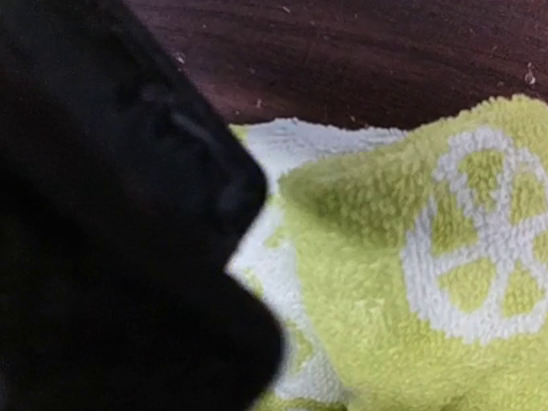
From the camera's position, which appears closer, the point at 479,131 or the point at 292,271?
the point at 479,131

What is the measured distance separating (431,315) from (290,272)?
0.033 metres

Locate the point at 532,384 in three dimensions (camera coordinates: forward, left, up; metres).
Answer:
(0.061, -0.041, -0.029)

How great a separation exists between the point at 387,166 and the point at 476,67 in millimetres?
63

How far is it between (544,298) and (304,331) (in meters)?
0.048

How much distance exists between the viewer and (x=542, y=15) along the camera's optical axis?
0.331ft

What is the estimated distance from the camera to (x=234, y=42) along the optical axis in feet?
0.423

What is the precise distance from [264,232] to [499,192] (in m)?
0.048

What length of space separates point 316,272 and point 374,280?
0.011 m

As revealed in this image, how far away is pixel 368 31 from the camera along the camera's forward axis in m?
0.116

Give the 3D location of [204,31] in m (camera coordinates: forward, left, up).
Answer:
(0.133, 0.022, 0.054)

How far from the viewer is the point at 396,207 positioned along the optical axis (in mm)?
64

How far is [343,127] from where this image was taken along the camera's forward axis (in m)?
0.115

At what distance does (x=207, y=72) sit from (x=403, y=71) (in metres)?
0.057

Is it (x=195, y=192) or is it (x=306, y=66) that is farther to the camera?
(x=306, y=66)

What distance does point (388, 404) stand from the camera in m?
0.073

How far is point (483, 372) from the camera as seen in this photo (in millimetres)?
64

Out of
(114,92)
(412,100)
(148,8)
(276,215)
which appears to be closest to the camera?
(114,92)

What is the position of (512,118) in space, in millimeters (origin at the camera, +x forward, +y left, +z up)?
(63, -37, 14)

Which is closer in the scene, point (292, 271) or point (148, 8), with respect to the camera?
point (292, 271)

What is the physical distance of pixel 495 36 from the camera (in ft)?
0.344

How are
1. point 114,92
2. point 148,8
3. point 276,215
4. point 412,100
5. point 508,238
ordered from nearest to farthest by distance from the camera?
point 114,92 < point 508,238 < point 276,215 < point 412,100 < point 148,8

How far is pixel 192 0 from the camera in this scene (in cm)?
13.6
